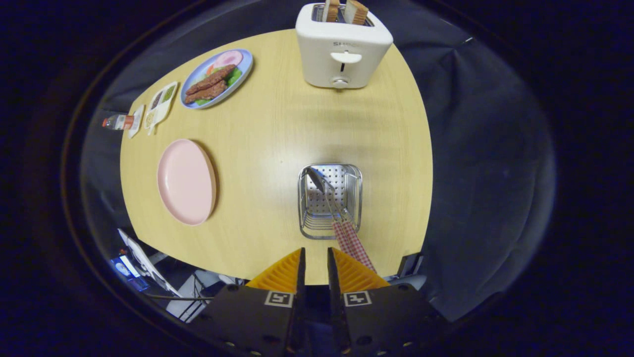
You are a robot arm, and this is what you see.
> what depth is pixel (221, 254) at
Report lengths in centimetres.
About 29.5 cm.
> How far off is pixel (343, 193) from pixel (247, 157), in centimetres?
Roughly 19.3 cm.
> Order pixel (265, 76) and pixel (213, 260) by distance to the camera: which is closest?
Pixel (265, 76).
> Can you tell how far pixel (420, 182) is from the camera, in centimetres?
It's roughly 28.6 cm from the lens.
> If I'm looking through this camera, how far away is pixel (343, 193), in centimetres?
Estimated at 28.1 cm.
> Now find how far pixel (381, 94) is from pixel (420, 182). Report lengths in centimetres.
About 22.5 cm.
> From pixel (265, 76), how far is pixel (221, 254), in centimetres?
Best guess: 48.5 cm.
